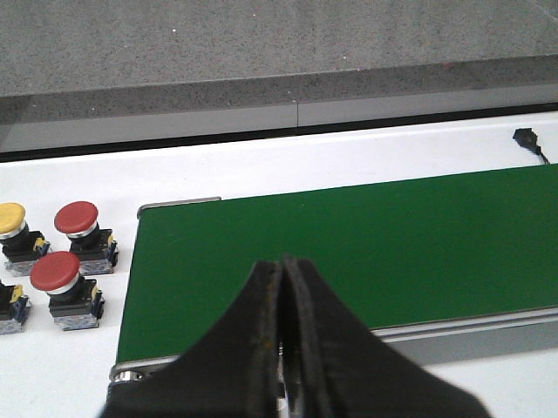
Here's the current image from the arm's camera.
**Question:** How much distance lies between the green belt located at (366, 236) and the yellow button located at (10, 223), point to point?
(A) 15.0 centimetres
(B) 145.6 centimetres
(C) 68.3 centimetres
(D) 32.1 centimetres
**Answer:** D

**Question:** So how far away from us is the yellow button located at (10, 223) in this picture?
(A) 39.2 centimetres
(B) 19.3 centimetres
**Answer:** A

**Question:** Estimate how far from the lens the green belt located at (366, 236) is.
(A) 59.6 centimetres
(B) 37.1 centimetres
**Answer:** B

